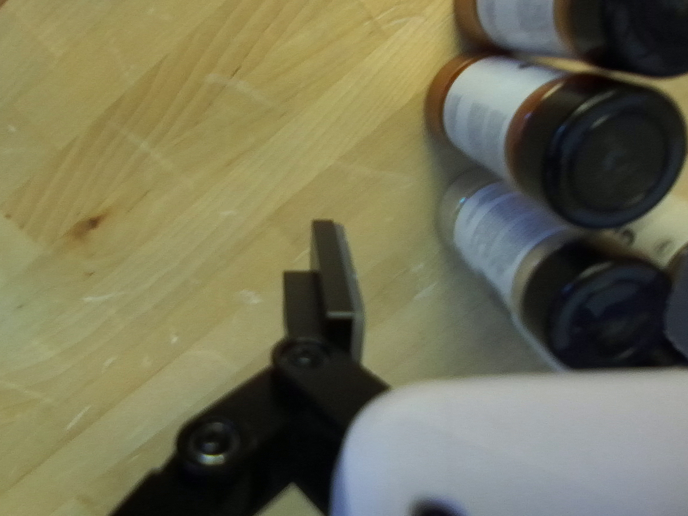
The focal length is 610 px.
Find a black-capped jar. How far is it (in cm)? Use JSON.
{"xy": [581, 288], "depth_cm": 19.6}
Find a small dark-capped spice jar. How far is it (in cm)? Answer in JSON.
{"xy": [624, 0], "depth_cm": 16.3}
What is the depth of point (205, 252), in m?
0.292
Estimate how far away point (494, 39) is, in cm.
24.2
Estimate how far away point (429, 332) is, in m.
0.322
